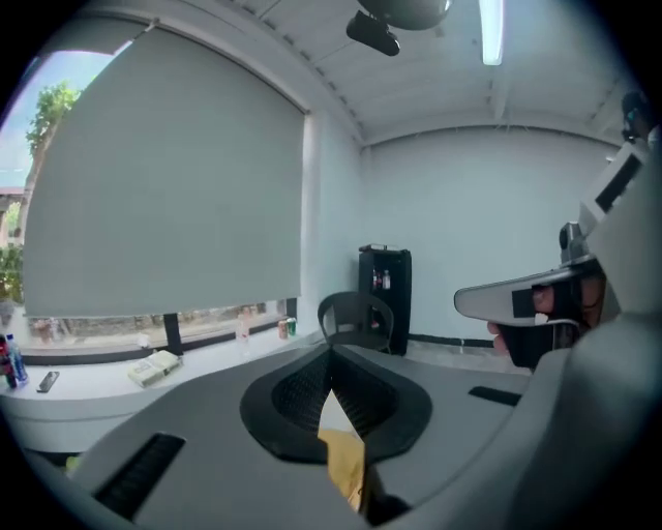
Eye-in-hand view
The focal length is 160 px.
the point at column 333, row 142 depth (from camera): 1.41 metres
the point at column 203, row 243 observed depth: 0.68 metres
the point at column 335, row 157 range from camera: 1.44 metres
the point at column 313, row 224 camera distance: 1.23 metres
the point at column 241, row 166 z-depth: 0.82 metres
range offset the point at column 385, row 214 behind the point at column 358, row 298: 0.70 metres
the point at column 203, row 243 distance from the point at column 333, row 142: 1.58 metres
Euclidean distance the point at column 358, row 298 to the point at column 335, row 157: 1.43 metres
